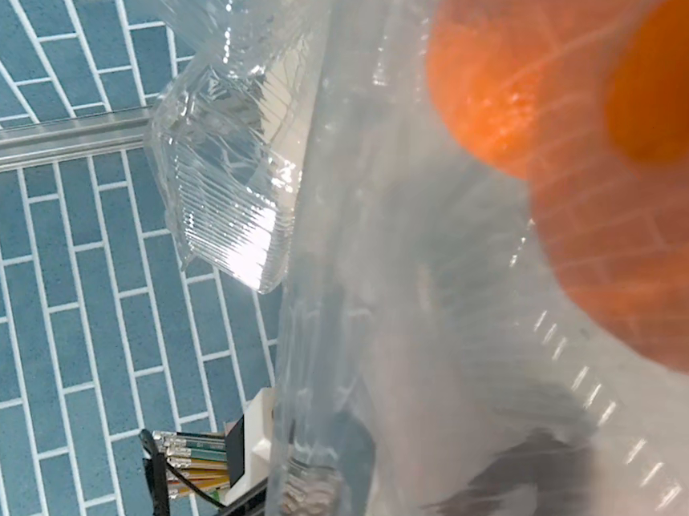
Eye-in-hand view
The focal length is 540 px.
Question: So how far away from us is the surface at (99, 362) in this picture?
Answer: 603 mm

Question: Give me the range from the camera to the surface at (92, 484).
Answer: 573 mm

Question: Please identify which of the surface at (103, 184) and the surface at (37, 74) is nearest the camera.
Answer: the surface at (37, 74)

